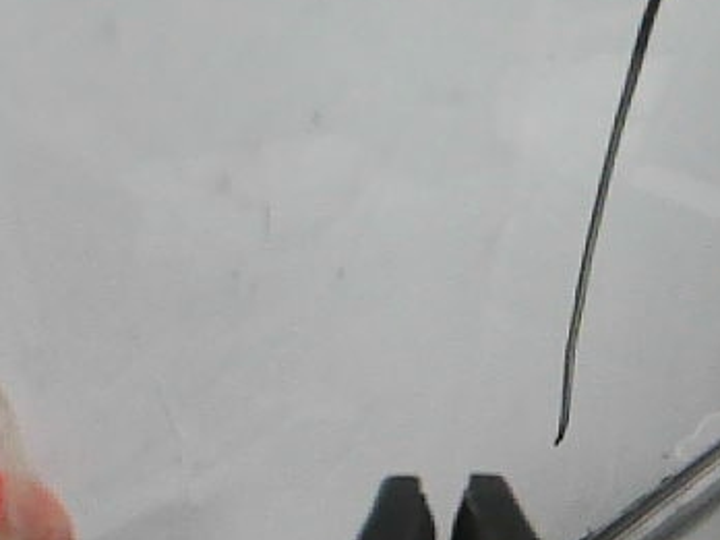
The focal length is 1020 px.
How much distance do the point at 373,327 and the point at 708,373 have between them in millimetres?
136

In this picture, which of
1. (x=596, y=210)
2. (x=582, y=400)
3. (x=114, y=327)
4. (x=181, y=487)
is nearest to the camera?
(x=114, y=327)

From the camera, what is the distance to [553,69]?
159mm

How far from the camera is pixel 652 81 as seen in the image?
0.591ft

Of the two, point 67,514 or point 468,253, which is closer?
point 67,514

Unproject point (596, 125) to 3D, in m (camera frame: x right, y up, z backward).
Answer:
(0.041, 0.025, -0.174)

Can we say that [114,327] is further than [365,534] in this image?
Yes

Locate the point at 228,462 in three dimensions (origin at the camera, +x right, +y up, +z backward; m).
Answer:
(-0.019, -0.028, -0.151)

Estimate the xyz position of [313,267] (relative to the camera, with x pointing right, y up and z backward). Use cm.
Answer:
(-0.6, 0.0, -14.4)

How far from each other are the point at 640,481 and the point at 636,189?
0.330 ft

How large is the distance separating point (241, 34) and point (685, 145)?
112 millimetres

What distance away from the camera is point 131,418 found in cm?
13.5

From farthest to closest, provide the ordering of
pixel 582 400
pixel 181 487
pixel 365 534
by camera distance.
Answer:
pixel 582 400, pixel 181 487, pixel 365 534

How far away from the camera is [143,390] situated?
0.134 metres

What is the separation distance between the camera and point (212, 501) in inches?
6.03

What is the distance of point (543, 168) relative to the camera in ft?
0.557

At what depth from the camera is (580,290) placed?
19.6 cm

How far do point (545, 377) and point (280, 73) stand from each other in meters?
0.102

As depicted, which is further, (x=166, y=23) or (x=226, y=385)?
(x=226, y=385)

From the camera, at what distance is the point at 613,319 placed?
0.211 meters

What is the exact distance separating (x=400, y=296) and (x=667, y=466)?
0.144 metres

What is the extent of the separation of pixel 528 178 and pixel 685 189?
0.181 feet

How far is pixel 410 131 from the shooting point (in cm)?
14.4
